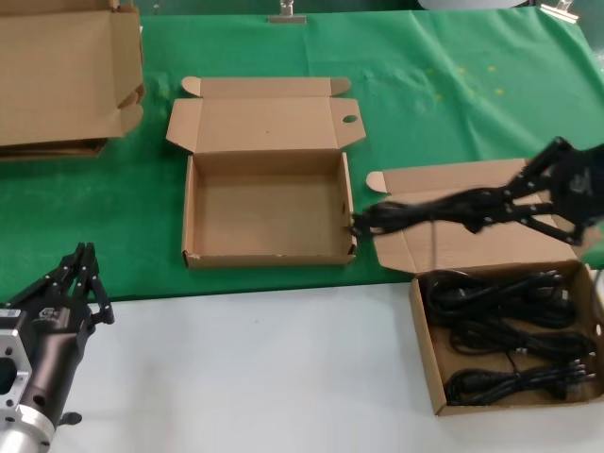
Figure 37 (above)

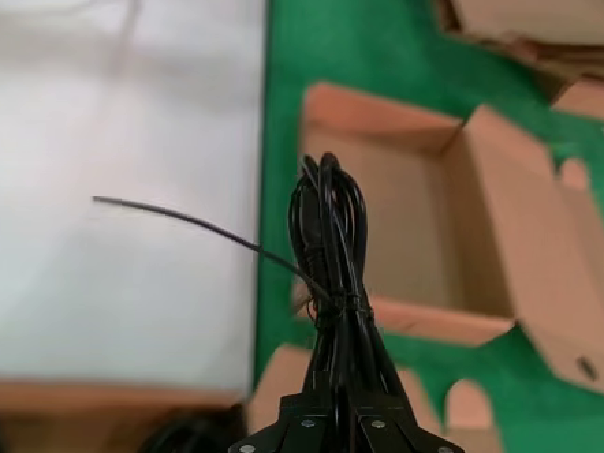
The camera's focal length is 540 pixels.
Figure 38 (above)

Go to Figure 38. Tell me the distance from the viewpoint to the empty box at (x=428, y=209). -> 0.582 metres
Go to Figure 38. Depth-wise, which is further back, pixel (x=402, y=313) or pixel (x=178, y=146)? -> Pixel (x=178, y=146)
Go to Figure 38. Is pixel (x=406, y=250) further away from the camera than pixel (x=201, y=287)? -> Yes
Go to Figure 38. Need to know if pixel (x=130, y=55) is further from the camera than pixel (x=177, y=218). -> Yes
